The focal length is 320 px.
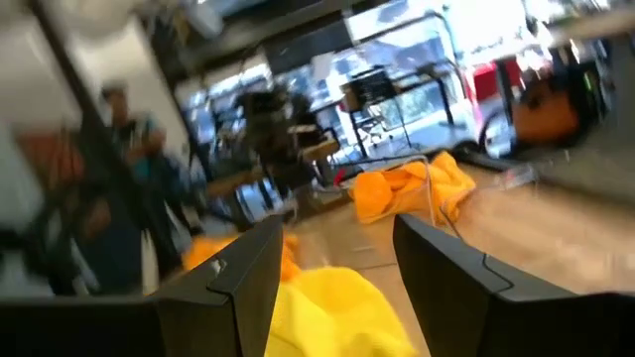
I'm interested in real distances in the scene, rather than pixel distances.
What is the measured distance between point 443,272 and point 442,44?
397.4cm

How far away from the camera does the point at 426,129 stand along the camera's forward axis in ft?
11.761

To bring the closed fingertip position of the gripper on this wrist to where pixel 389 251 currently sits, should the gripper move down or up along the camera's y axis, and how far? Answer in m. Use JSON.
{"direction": "down", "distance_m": 0.101}

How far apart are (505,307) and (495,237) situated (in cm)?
45.3

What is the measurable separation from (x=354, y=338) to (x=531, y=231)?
279 millimetres

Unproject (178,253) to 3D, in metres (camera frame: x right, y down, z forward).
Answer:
(-0.392, 0.209, 0.901)

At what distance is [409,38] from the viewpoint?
3540mm

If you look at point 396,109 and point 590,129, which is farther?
point 396,109

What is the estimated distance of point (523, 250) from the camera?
40.5 centimetres

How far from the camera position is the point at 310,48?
356.8 cm

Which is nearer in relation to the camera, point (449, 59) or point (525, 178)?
point (525, 178)

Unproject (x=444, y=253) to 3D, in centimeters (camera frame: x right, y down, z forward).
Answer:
(3.0, 1.8, 7.8)

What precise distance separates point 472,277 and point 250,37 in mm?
3580

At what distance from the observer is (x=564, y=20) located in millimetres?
2390

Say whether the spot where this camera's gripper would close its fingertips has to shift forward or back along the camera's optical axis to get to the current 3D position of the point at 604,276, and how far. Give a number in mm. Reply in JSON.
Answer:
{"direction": "forward", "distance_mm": 211}

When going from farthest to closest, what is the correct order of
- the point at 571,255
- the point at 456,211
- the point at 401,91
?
the point at 401,91 > the point at 456,211 > the point at 571,255

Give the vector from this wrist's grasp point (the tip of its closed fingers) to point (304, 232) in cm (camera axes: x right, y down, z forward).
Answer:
(-4.4, 11.0, 66.4)

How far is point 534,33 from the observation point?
277.8 cm

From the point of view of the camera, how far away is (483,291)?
64 mm

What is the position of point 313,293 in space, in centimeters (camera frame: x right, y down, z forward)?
(-0.7, 15.5, 43.7)

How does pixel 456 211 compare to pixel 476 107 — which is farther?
pixel 476 107

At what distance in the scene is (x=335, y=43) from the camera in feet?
11.707

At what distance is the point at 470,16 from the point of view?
329.1 centimetres

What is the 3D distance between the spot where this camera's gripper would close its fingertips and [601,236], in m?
0.418

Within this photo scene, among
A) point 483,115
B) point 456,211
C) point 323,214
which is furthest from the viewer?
point 483,115

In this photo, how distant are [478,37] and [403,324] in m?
3.691

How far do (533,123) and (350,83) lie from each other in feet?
5.908
